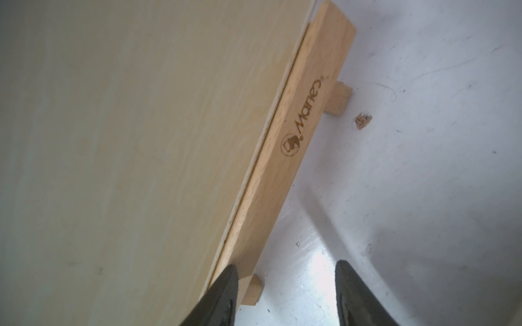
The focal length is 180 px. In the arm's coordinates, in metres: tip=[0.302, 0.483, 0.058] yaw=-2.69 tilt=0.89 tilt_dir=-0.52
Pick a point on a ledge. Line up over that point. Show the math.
Ledge: pixel (282, 158)
Where the gripper would land: (309, 258)
Gap right in the image: about 0.011 m (measured in the arm's xy plane; from this camera angle, the point appears left of the landing spot)
Gap up in the image: about 0.053 m
Image right, in the arm's axes = (cos(yaw), sin(yaw)) = (cos(-2.69), sin(-2.69)) = (-0.900, -0.436)
Image up, in the arm's axes = (-sin(yaw), cos(yaw)) = (0.436, -0.900)
Move = gap right * image right + gap up * image up = 0.011 * (-0.900, -0.436) + 0.053 * (0.436, -0.900) = (0.013, -0.052) m
Goal = tip + move = (0.302, 0.483) + (0.013, -0.052) = (0.315, 0.431) m
Distance to move = sqrt(0.013^2 + (-0.052)^2) = 0.054 m
Already lined up (within 0.02 m)? 0.054 >= 0.02, so no
